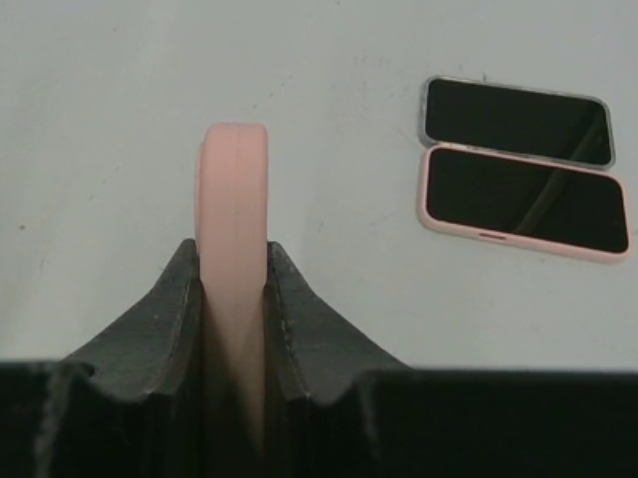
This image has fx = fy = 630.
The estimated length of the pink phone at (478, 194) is 15.1 centimetres.
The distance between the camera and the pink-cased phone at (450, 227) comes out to 46.0 centimetres.
